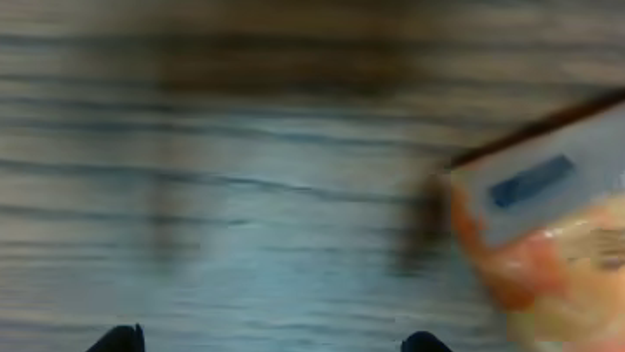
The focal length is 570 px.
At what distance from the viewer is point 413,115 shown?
92 mm

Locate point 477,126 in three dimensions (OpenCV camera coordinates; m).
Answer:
(0.027, -0.008, 0.093)

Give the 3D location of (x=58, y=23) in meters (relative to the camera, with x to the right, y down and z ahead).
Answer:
(-0.038, -0.023, 0.081)

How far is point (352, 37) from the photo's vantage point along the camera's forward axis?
0.277 feet

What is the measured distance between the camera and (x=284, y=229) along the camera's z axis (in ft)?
0.34

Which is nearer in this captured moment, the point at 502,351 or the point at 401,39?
the point at 401,39

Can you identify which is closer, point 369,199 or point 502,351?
point 369,199

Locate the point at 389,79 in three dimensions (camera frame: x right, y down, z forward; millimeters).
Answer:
(12, -15, 88)

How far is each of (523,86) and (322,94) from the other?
31 mm

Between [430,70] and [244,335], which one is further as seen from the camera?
[244,335]

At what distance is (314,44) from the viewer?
85 millimetres

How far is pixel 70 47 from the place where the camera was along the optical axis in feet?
0.27

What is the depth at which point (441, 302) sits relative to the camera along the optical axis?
0.11m

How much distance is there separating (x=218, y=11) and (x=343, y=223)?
4.3 centimetres

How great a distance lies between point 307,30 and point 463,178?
0.123 feet

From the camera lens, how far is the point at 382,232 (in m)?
0.10

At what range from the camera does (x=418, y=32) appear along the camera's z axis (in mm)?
84

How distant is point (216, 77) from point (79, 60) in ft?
0.07

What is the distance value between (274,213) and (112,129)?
3.1 cm

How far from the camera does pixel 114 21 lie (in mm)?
81
